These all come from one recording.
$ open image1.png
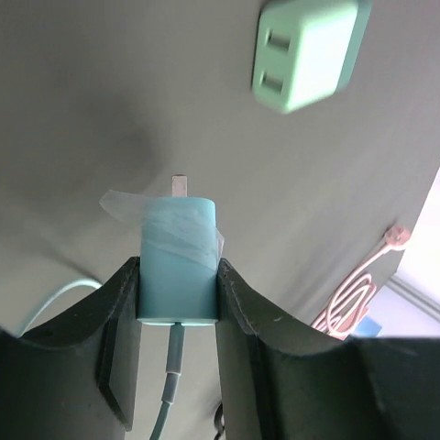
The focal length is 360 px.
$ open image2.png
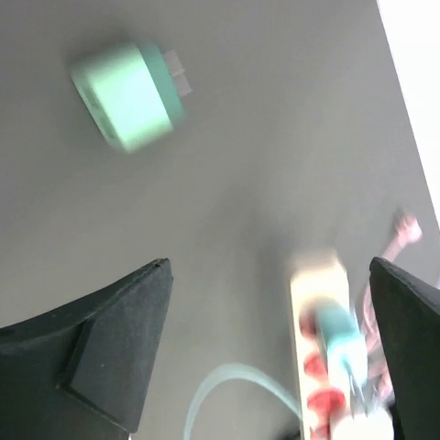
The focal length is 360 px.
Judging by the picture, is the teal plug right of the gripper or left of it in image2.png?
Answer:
left
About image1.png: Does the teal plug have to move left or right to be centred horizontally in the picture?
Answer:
left
